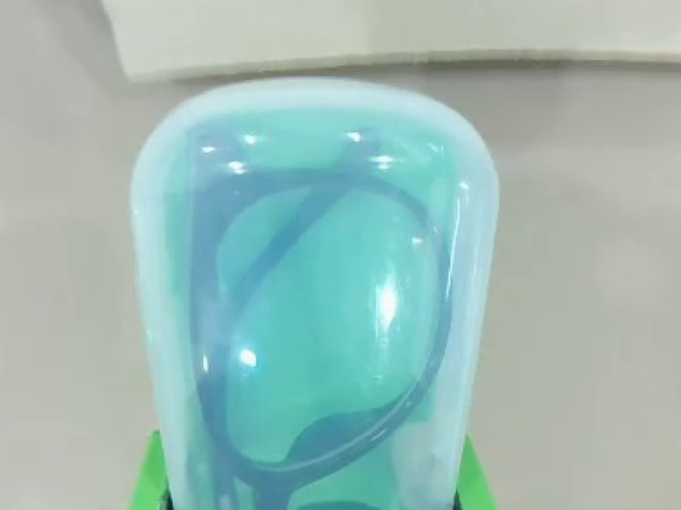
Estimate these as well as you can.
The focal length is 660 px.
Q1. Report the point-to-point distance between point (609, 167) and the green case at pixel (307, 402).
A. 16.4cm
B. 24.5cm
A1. B

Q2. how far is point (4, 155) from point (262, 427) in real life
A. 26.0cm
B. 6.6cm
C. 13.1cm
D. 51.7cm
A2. A

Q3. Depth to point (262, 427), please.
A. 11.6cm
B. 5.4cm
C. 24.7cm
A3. A

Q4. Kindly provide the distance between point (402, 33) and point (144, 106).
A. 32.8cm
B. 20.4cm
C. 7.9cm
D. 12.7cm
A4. D

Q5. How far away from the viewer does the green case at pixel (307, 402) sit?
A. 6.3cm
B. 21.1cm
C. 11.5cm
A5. C

